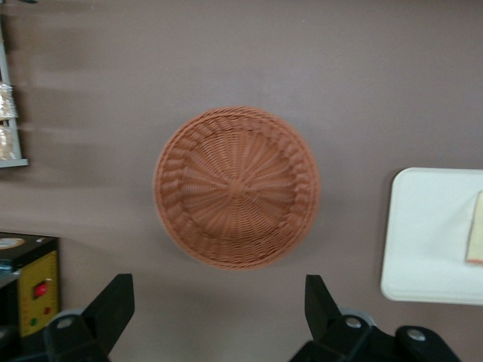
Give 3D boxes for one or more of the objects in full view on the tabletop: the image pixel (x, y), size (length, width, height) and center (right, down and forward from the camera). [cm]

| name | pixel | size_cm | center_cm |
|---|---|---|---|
| round wicker basket | [235, 188] | [28.5, 28.3, 5.9] | [-0.8, 1.6, 54.2] |

